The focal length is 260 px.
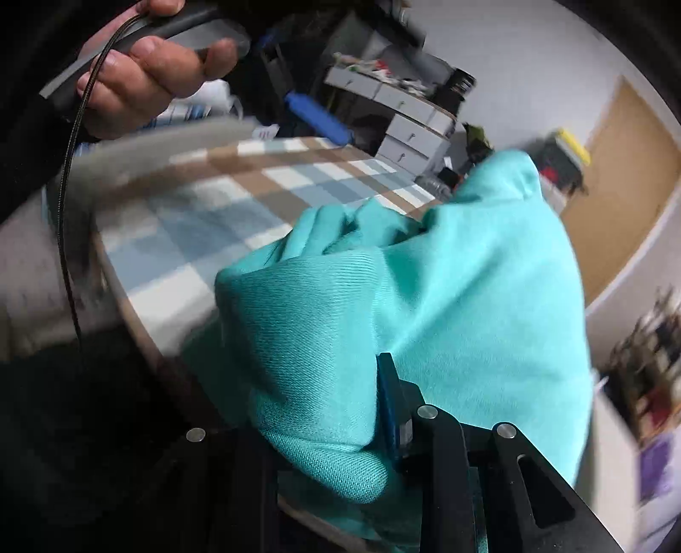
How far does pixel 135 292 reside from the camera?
15.0 centimetres

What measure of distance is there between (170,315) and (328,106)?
194.0cm

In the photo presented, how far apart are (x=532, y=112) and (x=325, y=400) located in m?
2.170

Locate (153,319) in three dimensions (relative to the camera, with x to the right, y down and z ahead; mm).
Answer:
(-135, 16, 146)

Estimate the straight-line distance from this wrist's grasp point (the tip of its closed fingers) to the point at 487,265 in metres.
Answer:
0.097

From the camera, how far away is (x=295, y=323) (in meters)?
0.078

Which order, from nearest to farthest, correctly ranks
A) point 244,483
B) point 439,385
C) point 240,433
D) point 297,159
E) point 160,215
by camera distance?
point 244,483 → point 240,433 → point 439,385 → point 160,215 → point 297,159

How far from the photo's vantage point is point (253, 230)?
248 mm

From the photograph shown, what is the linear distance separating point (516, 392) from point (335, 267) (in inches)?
4.41

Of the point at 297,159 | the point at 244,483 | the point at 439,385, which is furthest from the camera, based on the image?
the point at 297,159

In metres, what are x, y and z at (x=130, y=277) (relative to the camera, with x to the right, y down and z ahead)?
(-0.170, -0.015, 0.153)

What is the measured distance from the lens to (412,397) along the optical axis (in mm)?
88

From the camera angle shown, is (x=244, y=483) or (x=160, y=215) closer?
(x=244, y=483)

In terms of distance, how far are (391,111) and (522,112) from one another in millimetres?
974

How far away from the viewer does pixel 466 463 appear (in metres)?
0.055

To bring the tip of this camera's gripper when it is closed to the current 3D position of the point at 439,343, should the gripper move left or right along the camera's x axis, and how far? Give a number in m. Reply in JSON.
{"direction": "right", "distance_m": 0.043}

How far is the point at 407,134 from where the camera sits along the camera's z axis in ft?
4.456

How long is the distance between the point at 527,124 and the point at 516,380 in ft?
6.785

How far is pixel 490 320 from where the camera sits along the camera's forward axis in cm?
12.6

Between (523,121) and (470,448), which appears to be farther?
(523,121)

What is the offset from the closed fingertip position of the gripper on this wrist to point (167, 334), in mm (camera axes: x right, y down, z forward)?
(-122, -11, 17)

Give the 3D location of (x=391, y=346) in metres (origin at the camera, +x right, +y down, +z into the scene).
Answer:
(0.020, 0.023, 0.117)

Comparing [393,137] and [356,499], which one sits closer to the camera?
[356,499]

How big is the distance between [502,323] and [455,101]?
1.683m

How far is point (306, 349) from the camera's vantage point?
0.077 metres

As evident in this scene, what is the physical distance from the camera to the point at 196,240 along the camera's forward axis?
0.207 metres

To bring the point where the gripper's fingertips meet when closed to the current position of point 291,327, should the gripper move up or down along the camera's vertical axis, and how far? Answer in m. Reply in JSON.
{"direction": "up", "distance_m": 0.027}
